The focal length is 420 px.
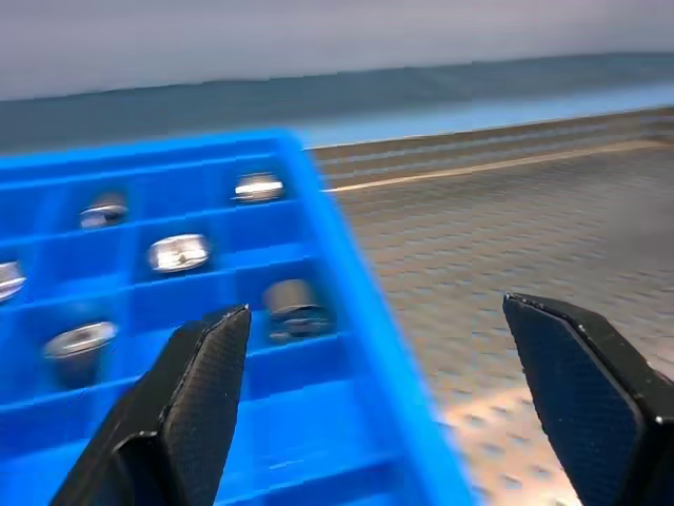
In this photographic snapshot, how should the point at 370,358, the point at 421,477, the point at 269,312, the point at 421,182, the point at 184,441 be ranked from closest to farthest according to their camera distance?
the point at 184,441 < the point at 421,477 < the point at 370,358 < the point at 269,312 < the point at 421,182

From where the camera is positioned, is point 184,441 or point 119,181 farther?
point 119,181

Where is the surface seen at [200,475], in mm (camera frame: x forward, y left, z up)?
(70, 23, -38)

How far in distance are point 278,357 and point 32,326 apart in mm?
118

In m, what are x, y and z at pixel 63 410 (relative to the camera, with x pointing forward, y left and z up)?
(0.168, 0.112, -0.064)

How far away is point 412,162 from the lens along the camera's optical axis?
0.414 meters

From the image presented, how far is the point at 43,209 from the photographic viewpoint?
247 mm

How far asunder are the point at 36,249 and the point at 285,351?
0.497 ft

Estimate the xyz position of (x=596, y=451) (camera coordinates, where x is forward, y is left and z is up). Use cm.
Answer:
(6.9, -4.4, -3.3)

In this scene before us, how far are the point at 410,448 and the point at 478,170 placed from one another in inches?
13.71

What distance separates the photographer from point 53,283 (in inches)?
9.16

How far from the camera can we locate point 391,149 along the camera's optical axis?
1.299ft

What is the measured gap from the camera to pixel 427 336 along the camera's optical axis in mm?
239

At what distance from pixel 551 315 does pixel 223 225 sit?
20.6cm

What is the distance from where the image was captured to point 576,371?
75 millimetres

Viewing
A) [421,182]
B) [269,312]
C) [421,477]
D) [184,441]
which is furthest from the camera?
[421,182]

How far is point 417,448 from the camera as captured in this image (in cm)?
13.7

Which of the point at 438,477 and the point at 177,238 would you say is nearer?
the point at 438,477

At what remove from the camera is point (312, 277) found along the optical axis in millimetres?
232

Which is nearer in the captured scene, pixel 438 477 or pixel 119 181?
pixel 438 477

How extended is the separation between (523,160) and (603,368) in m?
0.428

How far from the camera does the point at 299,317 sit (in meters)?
0.212

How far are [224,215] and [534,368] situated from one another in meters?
0.199
